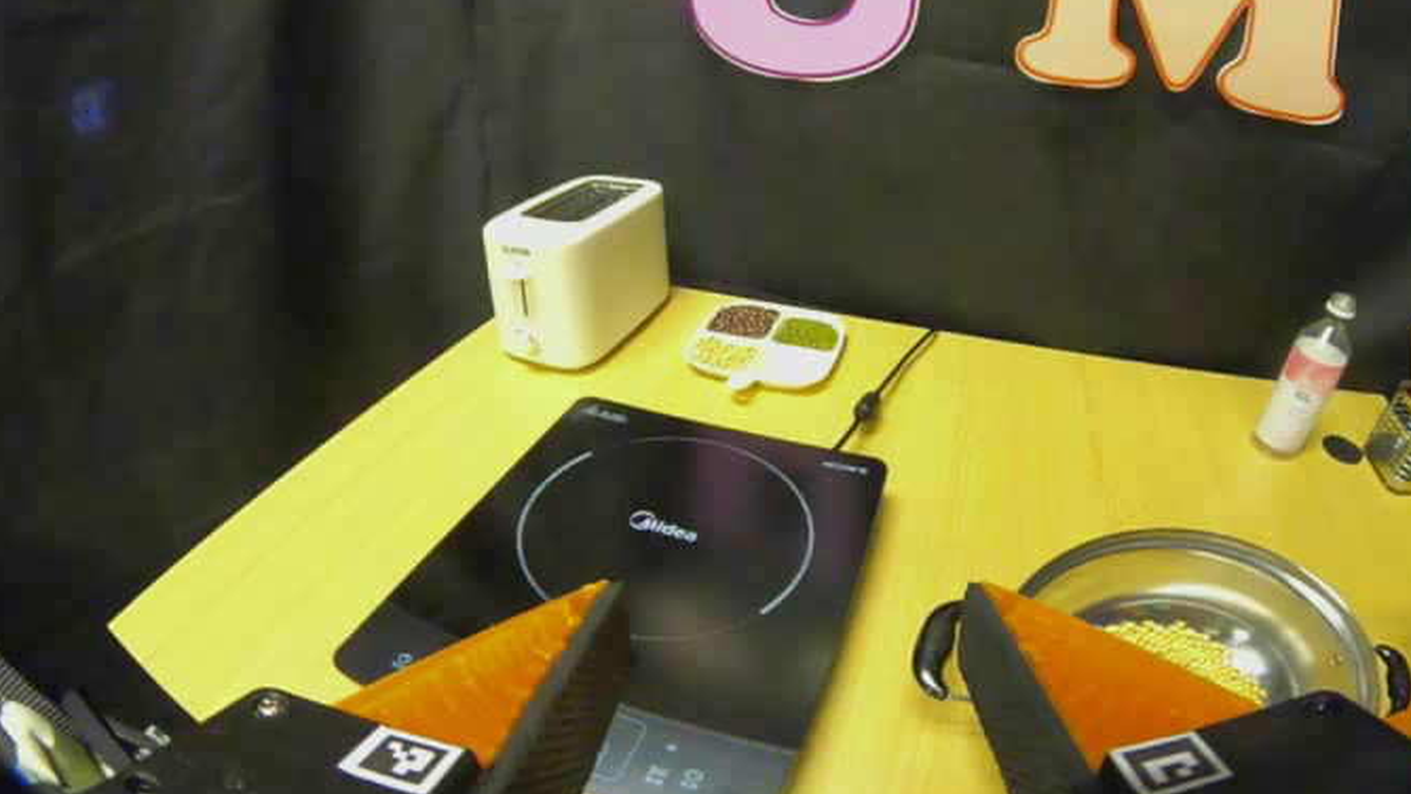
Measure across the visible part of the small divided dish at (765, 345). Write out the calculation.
Real size ≈ 16.4 cm
Edge pixels: (685, 345), (843, 345)
Size in pixels = 843 - 685 = 158 px
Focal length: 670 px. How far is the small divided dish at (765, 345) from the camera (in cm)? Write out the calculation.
Distance = focal length * real size / size in pixels = 670 * 16.4 / 158 = 69.5 cm
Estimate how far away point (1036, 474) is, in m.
0.533
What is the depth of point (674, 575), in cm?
37.0
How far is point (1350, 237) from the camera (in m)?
0.534
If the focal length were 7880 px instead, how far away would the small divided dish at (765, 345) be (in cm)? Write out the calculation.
Distance = focal length * real size / size in pixels = 7880 * 16.4 / 158 = 817.9 cm
